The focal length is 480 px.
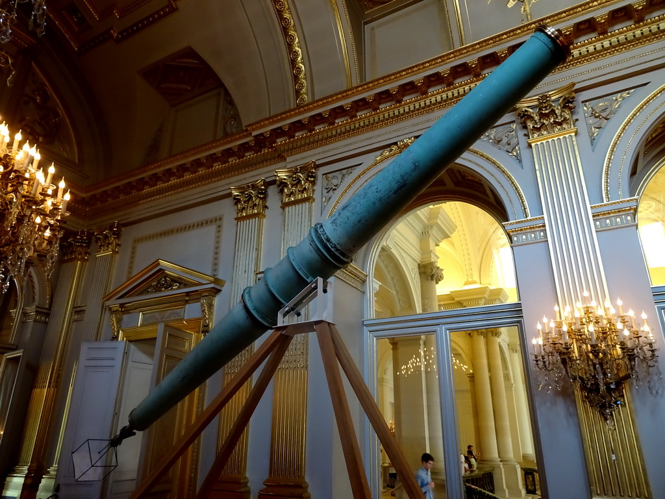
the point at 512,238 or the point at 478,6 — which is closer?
the point at 512,238

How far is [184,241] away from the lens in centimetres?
728

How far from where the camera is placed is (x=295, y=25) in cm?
673

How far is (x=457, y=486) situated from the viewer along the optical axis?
470cm

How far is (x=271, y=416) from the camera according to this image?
5414 millimetres

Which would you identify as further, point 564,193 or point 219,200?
point 219,200

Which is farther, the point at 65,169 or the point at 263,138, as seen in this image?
the point at 65,169

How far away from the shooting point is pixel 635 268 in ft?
13.6

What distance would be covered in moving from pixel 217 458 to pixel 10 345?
7034 mm

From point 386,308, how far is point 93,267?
5000mm

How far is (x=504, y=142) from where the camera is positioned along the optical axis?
5.26 meters

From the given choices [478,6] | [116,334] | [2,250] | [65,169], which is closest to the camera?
[2,250]

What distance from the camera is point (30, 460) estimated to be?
22.9 ft

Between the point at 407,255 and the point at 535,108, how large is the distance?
4.04 m

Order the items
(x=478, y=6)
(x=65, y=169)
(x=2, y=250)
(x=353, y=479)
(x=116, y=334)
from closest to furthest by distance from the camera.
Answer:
(x=353, y=479) → (x=2, y=250) → (x=478, y=6) → (x=116, y=334) → (x=65, y=169)

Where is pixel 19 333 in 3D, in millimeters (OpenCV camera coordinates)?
(-5266, 1416, 8086)

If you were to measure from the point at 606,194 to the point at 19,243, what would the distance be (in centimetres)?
550

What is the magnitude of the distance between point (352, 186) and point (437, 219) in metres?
3.58

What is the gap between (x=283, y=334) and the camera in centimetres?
275

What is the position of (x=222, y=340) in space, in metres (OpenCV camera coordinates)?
(-0.66, 0.54, 2.87)

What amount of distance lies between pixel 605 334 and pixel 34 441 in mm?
7658

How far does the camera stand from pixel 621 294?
13.6 feet

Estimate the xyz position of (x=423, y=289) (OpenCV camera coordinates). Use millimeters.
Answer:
(1701, 745, 8953)
